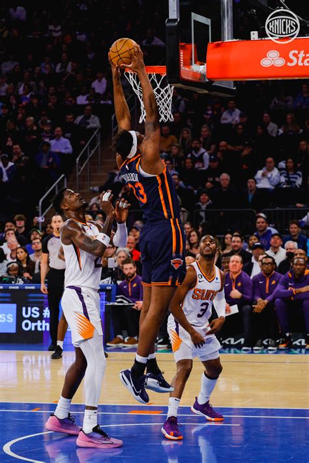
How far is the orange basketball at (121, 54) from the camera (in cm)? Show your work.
Opposite edges: (123, 37), (123, 65)
Physical size ≈ 24.0 cm
Apparent size = 65 - 37 = 28 px
Focal length ≈ 760 px
Depth = focal length · physical size / apparent size = 760 · 24.0 / 28 = 651.4 cm
